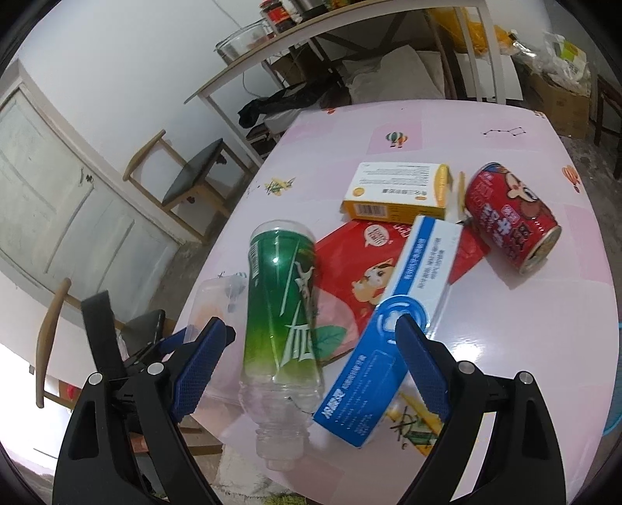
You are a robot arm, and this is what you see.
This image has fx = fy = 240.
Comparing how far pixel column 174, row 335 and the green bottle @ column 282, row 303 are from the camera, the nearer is the green bottle @ column 282, row 303.
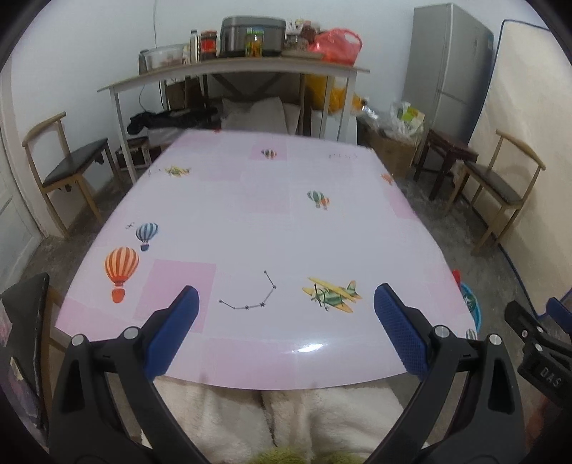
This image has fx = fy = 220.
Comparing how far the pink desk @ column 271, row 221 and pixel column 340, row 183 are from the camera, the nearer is the pink desk @ column 271, row 221.
